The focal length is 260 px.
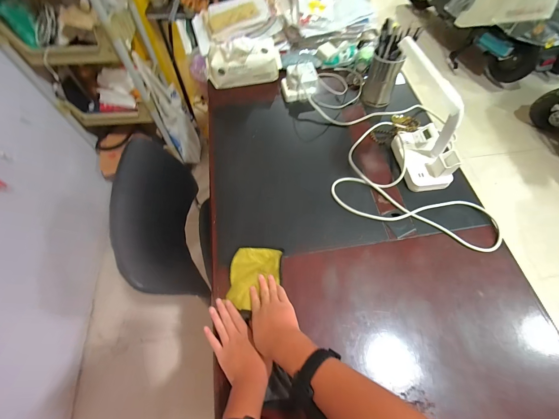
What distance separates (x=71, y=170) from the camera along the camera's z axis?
1.20 m

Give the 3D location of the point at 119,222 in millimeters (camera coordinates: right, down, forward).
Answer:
(-391, 31, 622)

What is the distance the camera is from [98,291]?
1252 millimetres

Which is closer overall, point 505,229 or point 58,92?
point 58,92

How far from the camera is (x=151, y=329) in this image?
1.22 m

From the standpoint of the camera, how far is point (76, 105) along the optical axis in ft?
3.87

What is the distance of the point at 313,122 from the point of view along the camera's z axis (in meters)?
0.80

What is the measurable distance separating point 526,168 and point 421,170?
1582 mm

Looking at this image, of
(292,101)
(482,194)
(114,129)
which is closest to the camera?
(292,101)

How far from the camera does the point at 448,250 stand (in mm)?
587

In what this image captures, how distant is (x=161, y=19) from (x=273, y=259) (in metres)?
1.30

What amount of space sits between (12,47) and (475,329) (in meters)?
1.64

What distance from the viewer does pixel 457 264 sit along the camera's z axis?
570mm

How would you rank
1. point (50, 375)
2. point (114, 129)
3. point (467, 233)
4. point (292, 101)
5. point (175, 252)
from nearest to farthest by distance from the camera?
point (467, 233)
point (175, 252)
point (292, 101)
point (50, 375)
point (114, 129)

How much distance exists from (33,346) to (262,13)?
4.925 ft

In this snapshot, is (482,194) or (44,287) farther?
(482,194)

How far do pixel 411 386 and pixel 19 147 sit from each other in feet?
4.71

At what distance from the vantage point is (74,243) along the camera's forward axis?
121.2 centimetres

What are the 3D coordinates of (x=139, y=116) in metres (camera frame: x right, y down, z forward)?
(-0.668, -0.443, 1.219)

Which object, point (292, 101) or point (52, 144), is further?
point (52, 144)

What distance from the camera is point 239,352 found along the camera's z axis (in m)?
0.48

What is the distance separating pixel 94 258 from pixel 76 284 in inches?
5.76

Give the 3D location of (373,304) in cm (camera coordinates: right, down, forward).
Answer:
(20.0, 20.3, 54.4)
